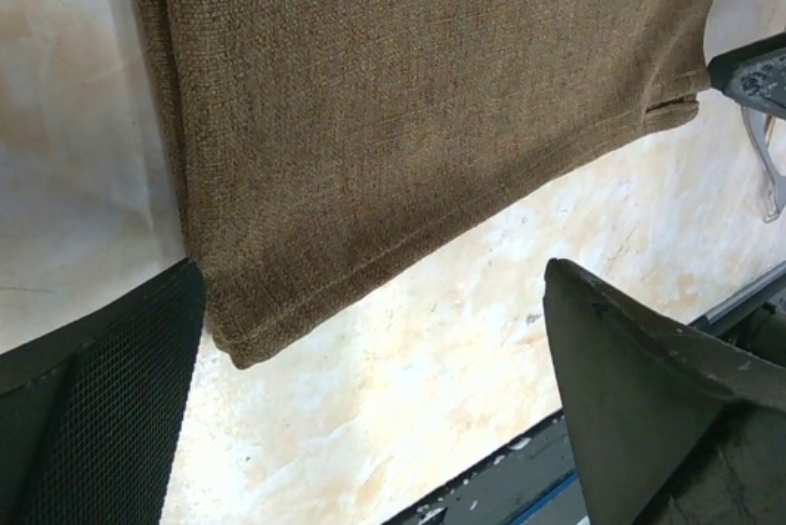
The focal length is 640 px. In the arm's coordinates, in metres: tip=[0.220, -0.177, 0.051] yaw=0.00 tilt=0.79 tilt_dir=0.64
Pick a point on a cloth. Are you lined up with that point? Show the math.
Cloth: at (421, 2)
Where the gripper would land if lowered straight down: (298, 226)
Error right in the image ≈ 0.043 m
Error up in the image ≈ 0.055 m
Image right, in the arm's axes = (cos(yaw), sin(yaw)) = (cos(0.00), sin(0.00)) = (1.000, 0.000)
Image up, in the arm's axes = (-sin(yaw), cos(yaw)) = (0.000, 1.000)
Move = error right × image right + error up × image up = 0.043 × (1.000, 0.000) + 0.055 × (0.000, 1.000) = (0.043, 0.055) m
New position = tip + move = (0.220, -0.177) + (0.043, 0.055) = (0.263, -0.122) m
Length of the move = √(0.043² + 0.055²) = 0.070 m
Lined up (within 0.02 m)? 0.070 ≥ 0.02, so no
